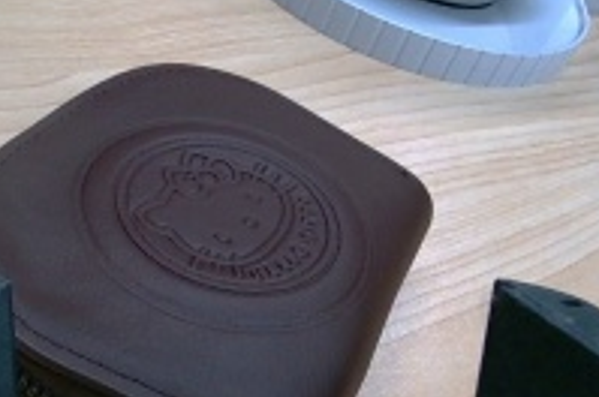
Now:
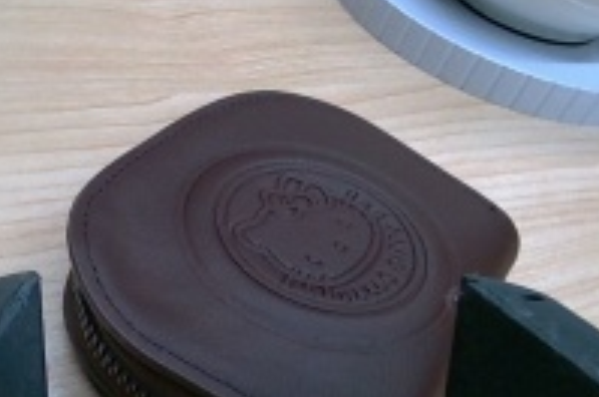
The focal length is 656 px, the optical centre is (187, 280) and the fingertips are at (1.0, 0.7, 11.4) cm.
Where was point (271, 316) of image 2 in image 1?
[179, 302]
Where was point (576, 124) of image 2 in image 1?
[482, 86]
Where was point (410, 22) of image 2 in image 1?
out of view
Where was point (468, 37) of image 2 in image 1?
[373, 3]
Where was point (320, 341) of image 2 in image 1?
[232, 324]
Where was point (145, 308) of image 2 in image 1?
[41, 304]
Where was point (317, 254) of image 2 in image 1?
[226, 232]
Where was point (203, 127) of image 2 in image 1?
[100, 106]
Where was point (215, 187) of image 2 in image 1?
[114, 169]
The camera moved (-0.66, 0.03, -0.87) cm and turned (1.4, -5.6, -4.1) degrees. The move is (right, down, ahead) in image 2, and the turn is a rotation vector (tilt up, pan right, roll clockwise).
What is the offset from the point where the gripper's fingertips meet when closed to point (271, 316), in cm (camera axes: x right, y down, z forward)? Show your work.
Same point in image 1: (179, 302)
Lens distortion: small
Corrected for the turn = (179, 302) rotated by (-1.4, 5.6, 4.1) degrees = (241, 320)
Shift in x = 241 - 271 = -30 px
Pixels from centre = 241 - 187 = 54 px
Depth = (focal length · move right - pixels from centre · move ahead) / shift = (656 · (-0.66) - 54 · (-0.87)) / (-30) = (-432.96 - (-46.98)) / (-30) = -385.98 / (-30) = 12.9 cm
Right of the camera = (x - centre x) · depth / focal length = (271 - 187) · 12.9 / 656 = 1.7 cm
Down from the camera = (y - centre y) · depth / focal length = (316 - 280) · 12.9 / 656 = 0.7 cm
From the fingertips = (right, down, depth) - fingertips = (1.7, 0.7, 12.9) - (1.0, 0.7, 11.4) = (0.7, 0.0, 1.5) cm
Between the fingers? maybe
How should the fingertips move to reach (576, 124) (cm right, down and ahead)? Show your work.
Same point in image 1: (482, 86)
Lens distortion: small
Corrected for the turn = (482, 86) rotated by (-1.4, 5.6, 4.1) degrees = (574, 119)
Shift in y = 119 - 124 = -5 px, too small to triangulate
Estimated depth ≈ 26.1 cm
Right of the camera ≈ 15.6 cm
Down from the camera ≈ -6.3 cm
From the fingertips = (right, down, depth) - fingertips = (15.6, -6.3, 26.1) - (1.0, 0.7, 11.4) = (14.6, -7.0, 14.7) cm
Between the fingers? no
